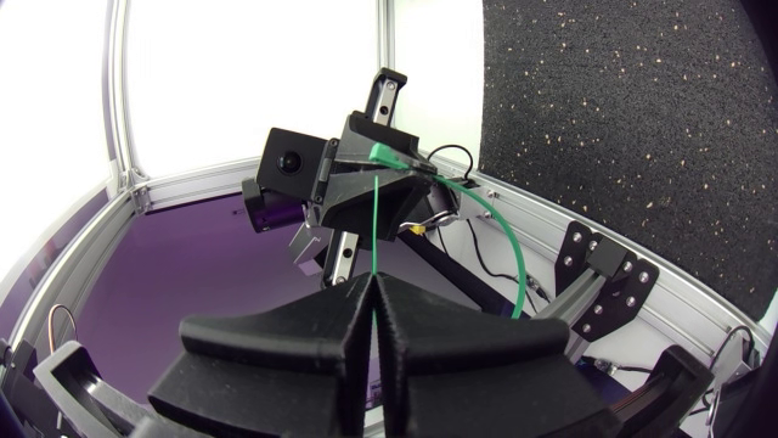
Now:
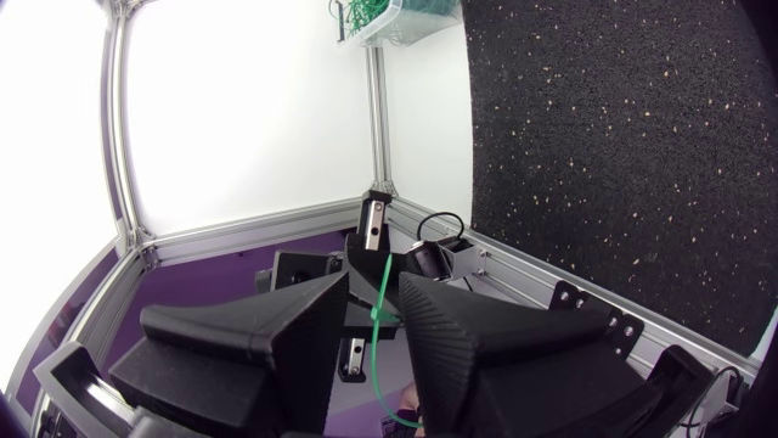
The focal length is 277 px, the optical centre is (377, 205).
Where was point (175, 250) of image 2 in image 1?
[169, 191]
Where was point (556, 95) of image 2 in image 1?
[570, 38]
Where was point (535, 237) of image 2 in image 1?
[546, 178]
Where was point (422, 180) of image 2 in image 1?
[428, 124]
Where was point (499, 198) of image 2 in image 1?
[509, 138]
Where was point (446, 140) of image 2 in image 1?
[456, 82]
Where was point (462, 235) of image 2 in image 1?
[469, 176]
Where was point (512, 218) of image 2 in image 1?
[522, 158]
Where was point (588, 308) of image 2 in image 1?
[603, 250]
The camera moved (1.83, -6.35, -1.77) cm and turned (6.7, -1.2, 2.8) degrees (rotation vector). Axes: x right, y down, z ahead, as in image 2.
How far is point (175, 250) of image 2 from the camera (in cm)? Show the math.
Match in image 1: (169, 191)
Lens distortion: too large to triangulate
Estimated depth ≈ 58.5 cm
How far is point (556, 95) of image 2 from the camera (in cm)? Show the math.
Match in image 1: (570, 38)
Lens distortion: too large to triangulate
Estimated depth ≈ 30.3 cm
